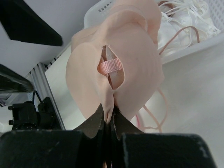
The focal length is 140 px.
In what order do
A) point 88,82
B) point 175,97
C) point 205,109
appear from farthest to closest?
1. point 175,97
2. point 205,109
3. point 88,82

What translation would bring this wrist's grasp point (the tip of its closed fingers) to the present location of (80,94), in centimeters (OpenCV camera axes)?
(-3.4, -0.9, 1.3)

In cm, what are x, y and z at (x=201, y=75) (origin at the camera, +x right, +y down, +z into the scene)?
(21.8, -2.4, 33.0)

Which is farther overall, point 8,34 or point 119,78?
point 8,34

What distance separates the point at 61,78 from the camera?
1.856 feet

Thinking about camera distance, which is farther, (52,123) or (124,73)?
(52,123)

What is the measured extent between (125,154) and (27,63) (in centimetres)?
74.7

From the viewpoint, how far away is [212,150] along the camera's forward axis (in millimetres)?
285

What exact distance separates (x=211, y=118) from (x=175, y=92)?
95mm

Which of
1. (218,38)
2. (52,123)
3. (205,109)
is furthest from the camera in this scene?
(52,123)

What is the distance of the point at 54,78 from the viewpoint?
58.7cm

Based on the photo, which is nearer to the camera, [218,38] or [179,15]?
[218,38]

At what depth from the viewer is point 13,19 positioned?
0.536 ft

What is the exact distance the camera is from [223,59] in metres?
0.317

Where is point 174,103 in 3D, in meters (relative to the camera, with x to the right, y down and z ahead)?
(0.158, 0.047, 0.342)

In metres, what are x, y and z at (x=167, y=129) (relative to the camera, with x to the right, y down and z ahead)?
(0.136, 0.110, 0.335)

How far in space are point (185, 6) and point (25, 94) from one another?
731 mm

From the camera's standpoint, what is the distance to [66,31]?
2.034ft

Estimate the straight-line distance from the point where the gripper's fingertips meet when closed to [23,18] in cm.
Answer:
14.2

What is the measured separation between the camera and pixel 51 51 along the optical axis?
659 mm

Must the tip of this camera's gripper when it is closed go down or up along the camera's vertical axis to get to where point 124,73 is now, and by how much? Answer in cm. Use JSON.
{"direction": "up", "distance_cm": 2.8}

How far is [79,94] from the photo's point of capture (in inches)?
6.42

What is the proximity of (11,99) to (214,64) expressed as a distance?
85.7cm

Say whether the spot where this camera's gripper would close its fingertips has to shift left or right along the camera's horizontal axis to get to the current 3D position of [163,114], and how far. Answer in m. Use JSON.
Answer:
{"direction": "right", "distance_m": 0.135}

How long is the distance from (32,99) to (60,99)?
0.143 m

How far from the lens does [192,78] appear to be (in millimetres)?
338

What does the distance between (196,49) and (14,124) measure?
1.604 ft
